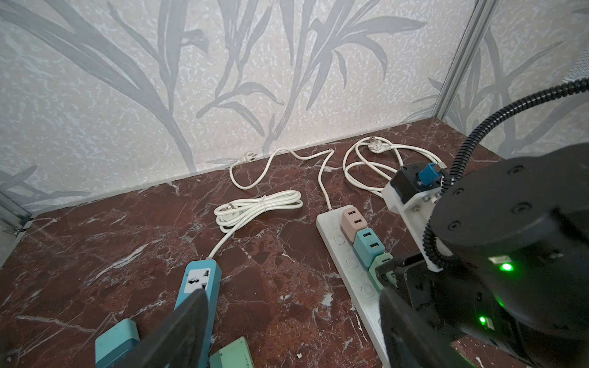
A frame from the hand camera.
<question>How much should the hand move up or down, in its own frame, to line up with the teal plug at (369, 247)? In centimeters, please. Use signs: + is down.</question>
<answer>12.1</answer>
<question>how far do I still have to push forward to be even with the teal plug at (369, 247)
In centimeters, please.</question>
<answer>16.3</answer>
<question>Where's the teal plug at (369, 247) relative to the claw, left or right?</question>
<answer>right</answer>
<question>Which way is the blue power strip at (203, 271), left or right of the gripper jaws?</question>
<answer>left</answer>
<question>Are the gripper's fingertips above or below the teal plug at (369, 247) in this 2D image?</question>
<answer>below</answer>
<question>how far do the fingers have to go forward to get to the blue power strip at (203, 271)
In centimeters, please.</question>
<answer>17.5</answer>
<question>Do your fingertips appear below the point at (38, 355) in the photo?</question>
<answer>no</answer>
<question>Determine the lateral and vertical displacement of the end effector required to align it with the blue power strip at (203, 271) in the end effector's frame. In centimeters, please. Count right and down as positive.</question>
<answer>(-14.0, 17.7)</answer>
